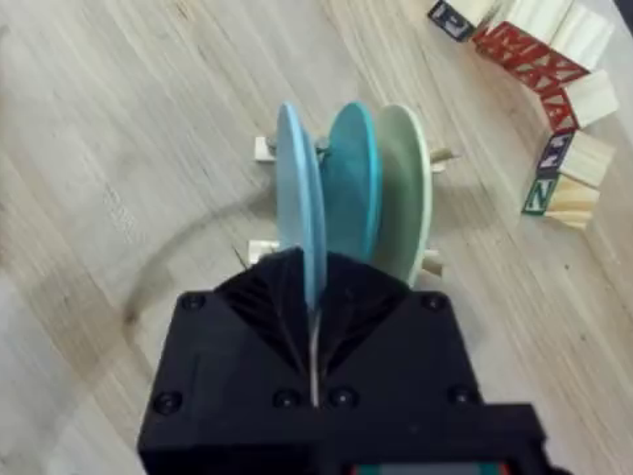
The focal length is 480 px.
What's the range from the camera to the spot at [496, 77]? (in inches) Approx. 13in.
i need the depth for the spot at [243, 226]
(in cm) Approx. 33cm.
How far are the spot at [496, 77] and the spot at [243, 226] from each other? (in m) Approx. 0.20m.
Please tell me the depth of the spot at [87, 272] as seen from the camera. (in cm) Approx. 32cm.
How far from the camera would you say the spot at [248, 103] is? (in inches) Approx. 13in.
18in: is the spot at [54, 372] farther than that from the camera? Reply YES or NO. NO.
